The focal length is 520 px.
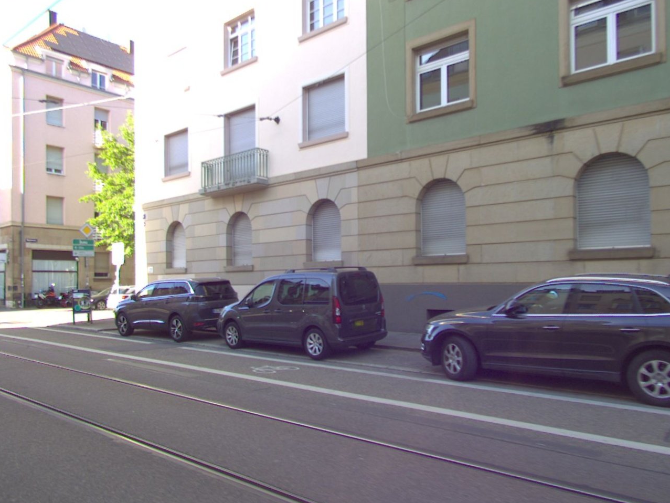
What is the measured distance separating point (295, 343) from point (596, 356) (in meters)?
5.79

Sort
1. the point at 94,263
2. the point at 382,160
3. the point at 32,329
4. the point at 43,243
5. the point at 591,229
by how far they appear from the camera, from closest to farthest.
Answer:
1. the point at 591,229
2. the point at 382,160
3. the point at 32,329
4. the point at 43,243
5. the point at 94,263

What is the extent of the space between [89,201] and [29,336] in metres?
23.6

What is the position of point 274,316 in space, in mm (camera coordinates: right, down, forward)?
(-1343, 1386, 11442)

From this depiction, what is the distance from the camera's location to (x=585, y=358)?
7.14 metres

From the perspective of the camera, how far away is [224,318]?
41.4ft

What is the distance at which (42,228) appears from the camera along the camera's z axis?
33884mm

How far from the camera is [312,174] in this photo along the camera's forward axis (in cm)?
1599

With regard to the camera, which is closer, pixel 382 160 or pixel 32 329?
pixel 382 160

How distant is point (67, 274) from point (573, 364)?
116 feet

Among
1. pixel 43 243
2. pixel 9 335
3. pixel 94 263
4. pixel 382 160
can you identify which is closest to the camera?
pixel 382 160

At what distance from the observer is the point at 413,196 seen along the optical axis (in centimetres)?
1373

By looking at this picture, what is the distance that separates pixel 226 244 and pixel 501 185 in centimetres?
1019

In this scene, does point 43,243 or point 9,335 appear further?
point 43,243

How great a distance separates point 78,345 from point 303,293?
19.6 ft

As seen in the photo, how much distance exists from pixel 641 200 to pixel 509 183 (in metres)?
2.66

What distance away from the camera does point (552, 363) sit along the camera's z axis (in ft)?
24.6

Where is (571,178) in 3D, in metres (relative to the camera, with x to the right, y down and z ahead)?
(4.97, -1.49, 11.19)

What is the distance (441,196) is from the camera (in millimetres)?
13542

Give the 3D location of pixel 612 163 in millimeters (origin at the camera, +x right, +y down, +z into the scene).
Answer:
(5752, -1765, 11035)

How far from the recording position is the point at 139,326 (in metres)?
15.0

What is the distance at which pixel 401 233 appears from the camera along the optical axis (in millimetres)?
13913
